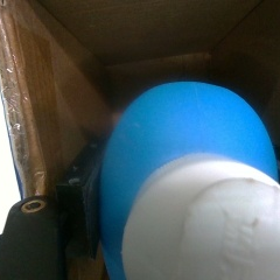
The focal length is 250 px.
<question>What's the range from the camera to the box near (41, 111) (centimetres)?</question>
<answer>8.3 cm, roughly.</answer>
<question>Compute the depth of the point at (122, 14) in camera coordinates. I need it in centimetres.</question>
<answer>It's about 11.5 cm away.</answer>
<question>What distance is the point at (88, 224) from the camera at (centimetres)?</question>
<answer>The depth is 7.0 cm.</answer>
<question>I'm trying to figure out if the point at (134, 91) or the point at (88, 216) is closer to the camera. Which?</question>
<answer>That's the point at (88, 216).</answer>
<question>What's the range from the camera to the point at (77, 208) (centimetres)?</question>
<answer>I'd estimate 6.9 cm.</answer>
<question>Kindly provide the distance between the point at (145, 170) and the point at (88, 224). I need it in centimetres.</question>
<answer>Around 2.2 cm, point to point.</answer>
